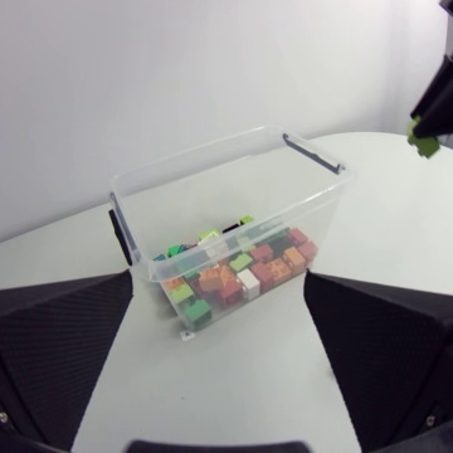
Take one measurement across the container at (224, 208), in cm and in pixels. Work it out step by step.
Actual size ≈ 23.6 cm
Edges: (213, 142), (271, 291)
Size in pixels = √((271 − 213)² + (291 − 142)²) = 160 px
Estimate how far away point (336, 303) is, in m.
0.081
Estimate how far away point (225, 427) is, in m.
0.257
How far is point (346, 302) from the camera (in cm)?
7.5
